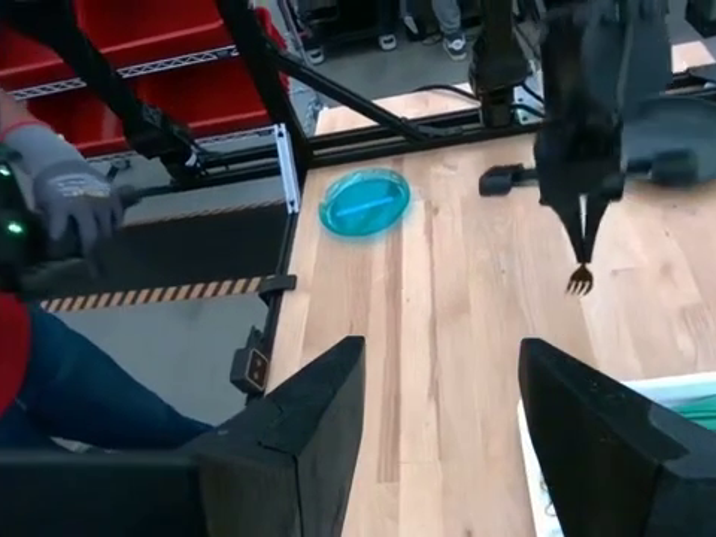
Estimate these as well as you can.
[request] Which is farther away in this picture, the surface at (245,87) or the surface at (704,215)?
[reply] surface at (245,87)
[request] How far off is the surface at (630,145) from whoever took this picture? Measure in cm. Just the number.
[reply] 72.0
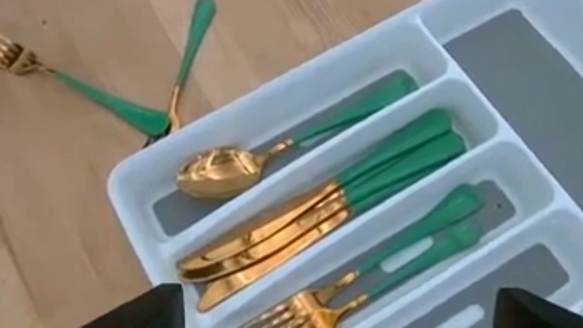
[request] How far off is the surface at (368,317) from whoever took this picture? Measure in cm. Just the number.
[reply] 36.6
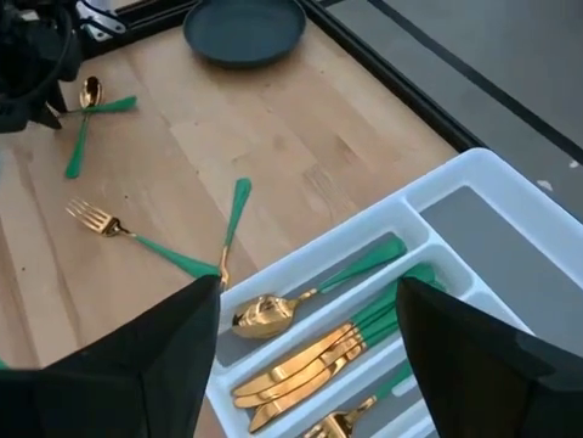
[request] How far off is the surface at (571,56) from whoever took this picture? Measure in cm. Just the number.
[reply] 193.8
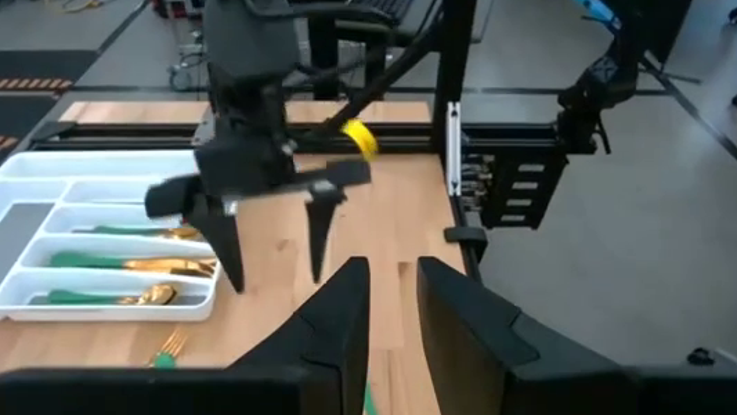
[request] How far off is the surface at (707,206) from whoever took this picture? Measure in cm. Just the number.
[reply] 197.3
